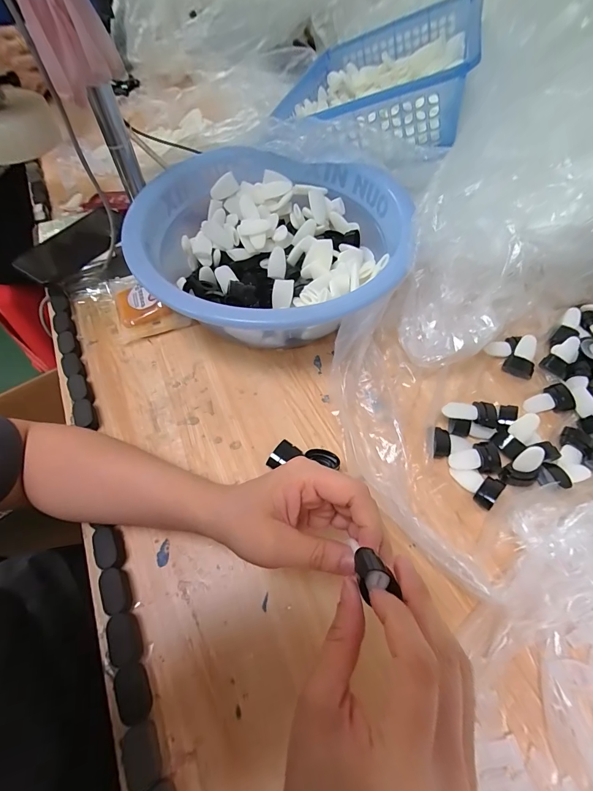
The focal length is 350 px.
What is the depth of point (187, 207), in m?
0.396
